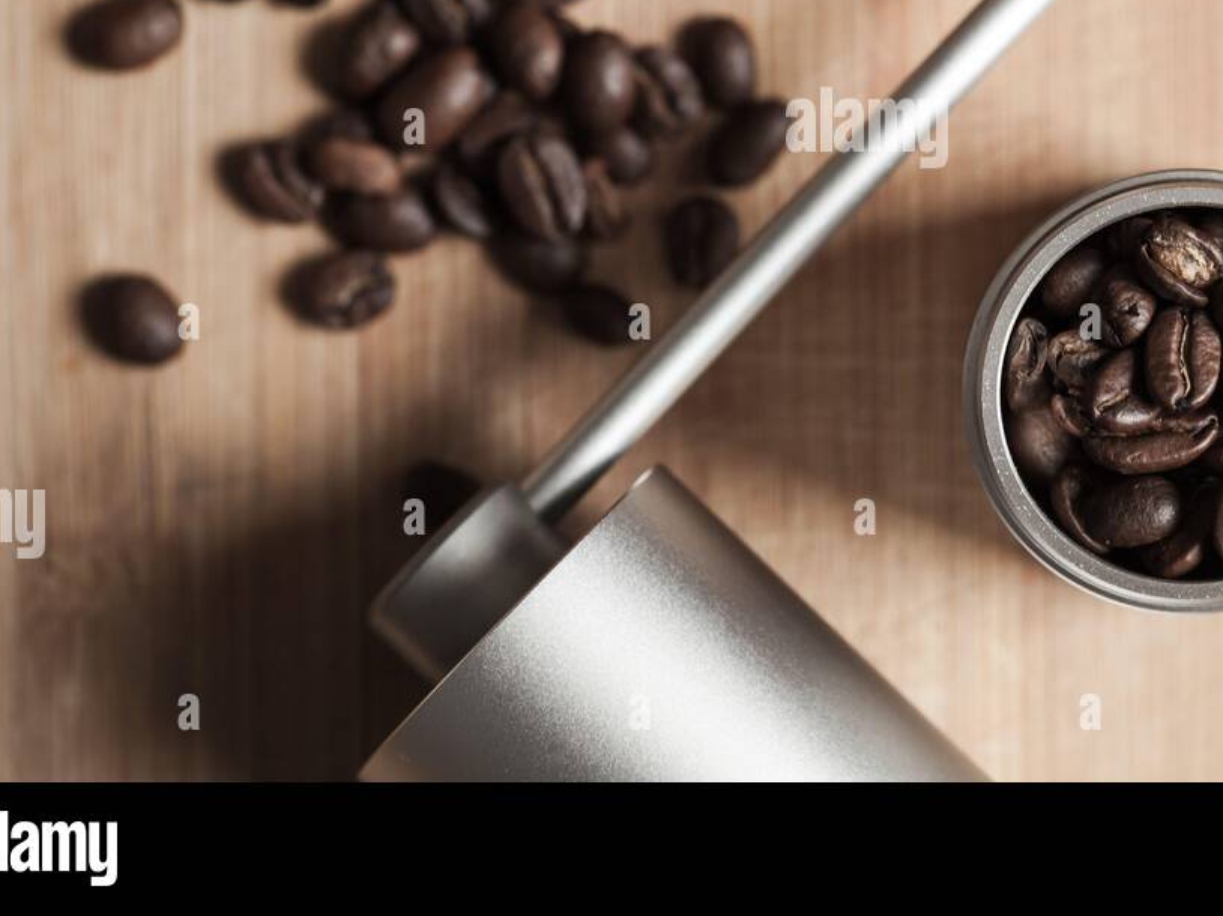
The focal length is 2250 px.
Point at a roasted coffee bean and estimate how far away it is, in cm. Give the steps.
Pixel: (1151, 448)
Edges: (1087, 455), (1217, 436)
Size in the image = √((1217 - 1087)² + (455 - 436)²) = 131 px
Actual size ≈ 1.2 cm
Distance = focal length · actual size / size in the image = 2250 · 1.2 / 131 = 20.6 cm
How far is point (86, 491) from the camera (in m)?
0.241
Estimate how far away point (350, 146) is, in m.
0.236
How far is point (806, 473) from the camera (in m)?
0.240
